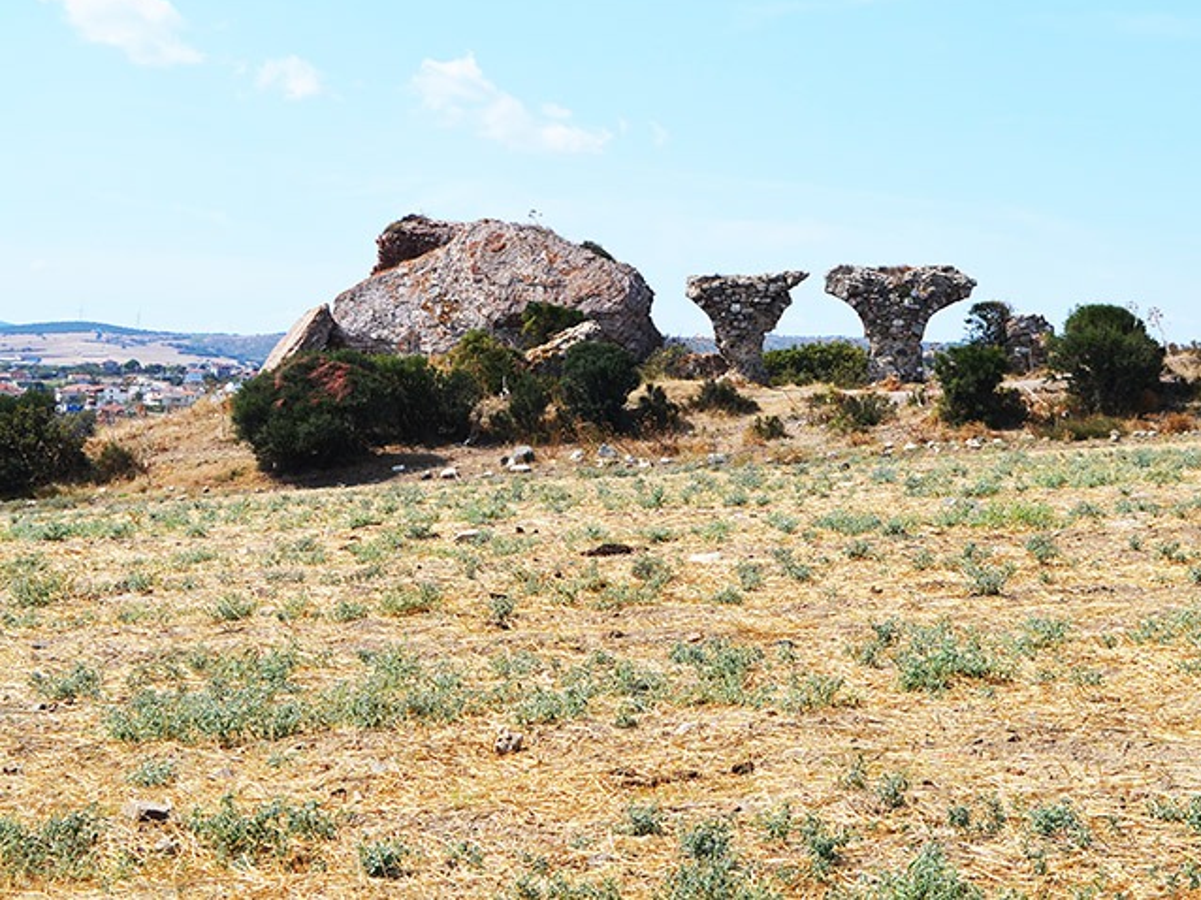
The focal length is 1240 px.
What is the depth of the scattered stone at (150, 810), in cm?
614.8
